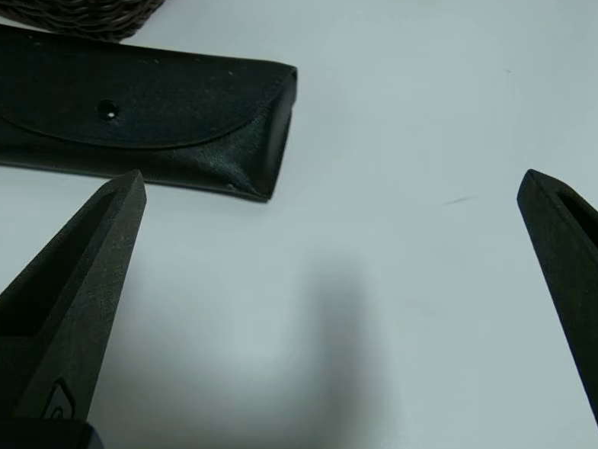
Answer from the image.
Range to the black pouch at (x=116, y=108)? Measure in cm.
The black pouch at (x=116, y=108) sits about 21.5cm away.
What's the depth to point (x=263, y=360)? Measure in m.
The depth is 0.192m.
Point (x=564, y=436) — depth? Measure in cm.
Around 19.4cm.
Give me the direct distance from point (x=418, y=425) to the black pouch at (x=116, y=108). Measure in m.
About 0.180m.
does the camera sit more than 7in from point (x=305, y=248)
yep
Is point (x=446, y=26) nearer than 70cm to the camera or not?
yep
